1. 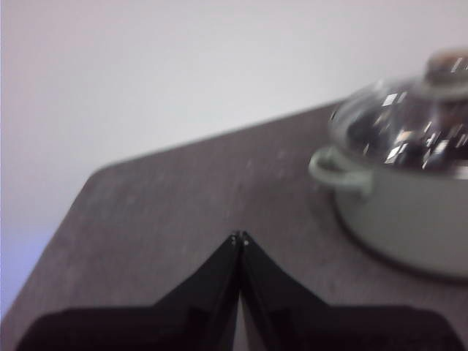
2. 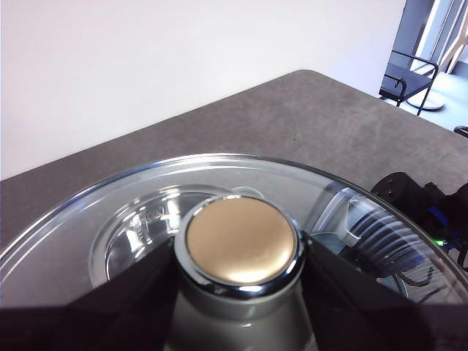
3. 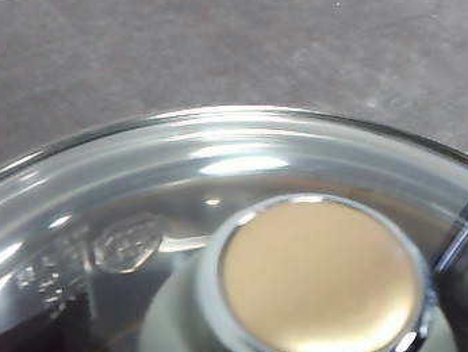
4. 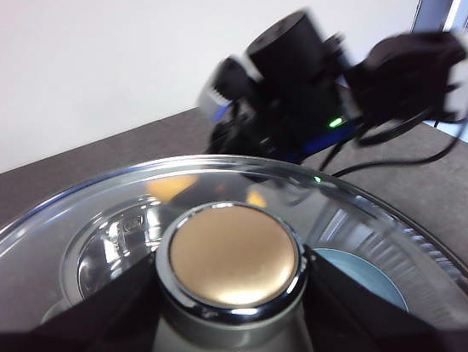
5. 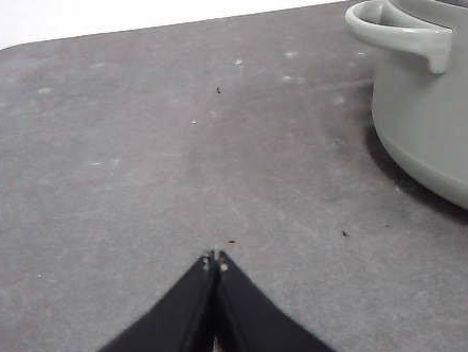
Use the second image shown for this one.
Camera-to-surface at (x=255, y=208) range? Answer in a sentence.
Seen from the camera, the surface at (x=255, y=208) lies at a depth of 0.114 m.
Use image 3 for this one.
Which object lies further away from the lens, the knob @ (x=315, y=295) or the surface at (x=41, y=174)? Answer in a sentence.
Of the knob @ (x=315, y=295) and the surface at (x=41, y=174), the one sitting further away is the surface at (x=41, y=174).
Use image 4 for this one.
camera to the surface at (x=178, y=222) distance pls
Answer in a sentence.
The surface at (x=178, y=222) lies at roughly 0.112 m from the camera.
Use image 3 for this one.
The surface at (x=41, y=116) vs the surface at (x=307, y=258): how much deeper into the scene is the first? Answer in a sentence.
Relative to the camera, the surface at (x=41, y=116) is deeper than the surface at (x=307, y=258) by 0.320 m.
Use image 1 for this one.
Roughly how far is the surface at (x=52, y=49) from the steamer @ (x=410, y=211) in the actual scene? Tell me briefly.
The surface at (x=52, y=49) and the steamer @ (x=410, y=211) are 0.731 m apart.
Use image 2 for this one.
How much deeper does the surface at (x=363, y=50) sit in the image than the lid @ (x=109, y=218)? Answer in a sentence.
With the lid @ (x=109, y=218) set to zero depth, the surface at (x=363, y=50) sits at 1.235 m.
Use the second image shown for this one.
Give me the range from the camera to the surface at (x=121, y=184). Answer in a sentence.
The camera is separated from the surface at (x=121, y=184) by 0.187 m.
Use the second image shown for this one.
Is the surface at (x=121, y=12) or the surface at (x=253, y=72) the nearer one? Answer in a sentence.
The nearer to the camera, of the surface at (x=121, y=12) and the surface at (x=253, y=72), is the surface at (x=121, y=12).
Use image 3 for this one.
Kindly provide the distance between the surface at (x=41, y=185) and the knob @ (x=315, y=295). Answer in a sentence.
A string stretched from the surface at (x=41, y=185) to the knob @ (x=315, y=295) would measure 0.115 m.
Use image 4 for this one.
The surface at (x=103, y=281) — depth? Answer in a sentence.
The surface at (x=103, y=281) lies at roughly 0.168 m from the camera.
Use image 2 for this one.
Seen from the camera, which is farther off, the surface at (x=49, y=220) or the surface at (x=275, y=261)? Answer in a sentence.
Between the surface at (x=49, y=220) and the surface at (x=275, y=261), the object deeper in the scene is the surface at (x=49, y=220).
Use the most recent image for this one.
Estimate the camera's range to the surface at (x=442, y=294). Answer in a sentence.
The surface at (x=442, y=294) lies at roughly 0.260 m from the camera.
